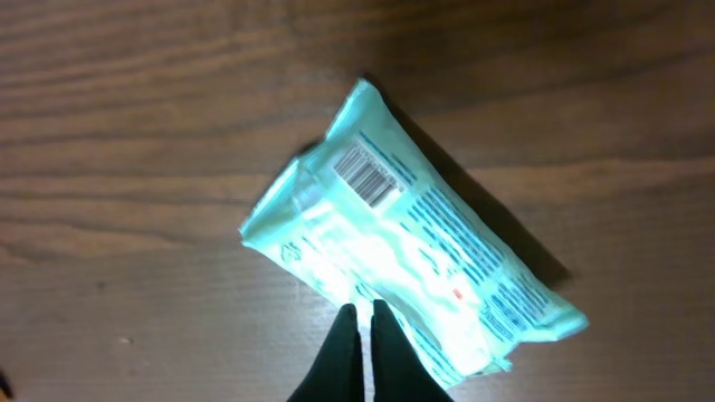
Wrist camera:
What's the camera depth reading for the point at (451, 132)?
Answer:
14.6 centimeters
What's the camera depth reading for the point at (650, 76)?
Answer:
13.1 centimeters
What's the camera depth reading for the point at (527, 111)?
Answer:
14.0 centimeters
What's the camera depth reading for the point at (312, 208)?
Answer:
15.0 centimeters
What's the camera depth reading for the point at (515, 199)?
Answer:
15.0 centimeters
